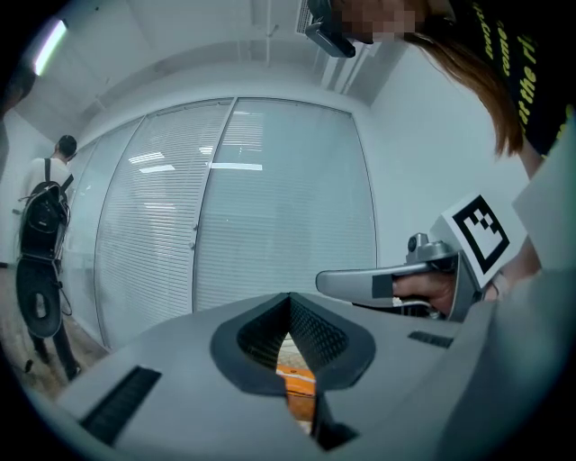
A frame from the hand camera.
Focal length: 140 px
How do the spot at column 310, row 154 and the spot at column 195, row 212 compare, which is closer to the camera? spot at column 195, row 212
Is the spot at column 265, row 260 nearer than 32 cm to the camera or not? no
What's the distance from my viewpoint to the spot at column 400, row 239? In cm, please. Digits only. 75.0
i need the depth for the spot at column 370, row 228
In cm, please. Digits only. 81.0
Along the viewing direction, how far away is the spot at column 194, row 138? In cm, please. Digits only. 79.0
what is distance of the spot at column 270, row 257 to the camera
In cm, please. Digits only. 71.1
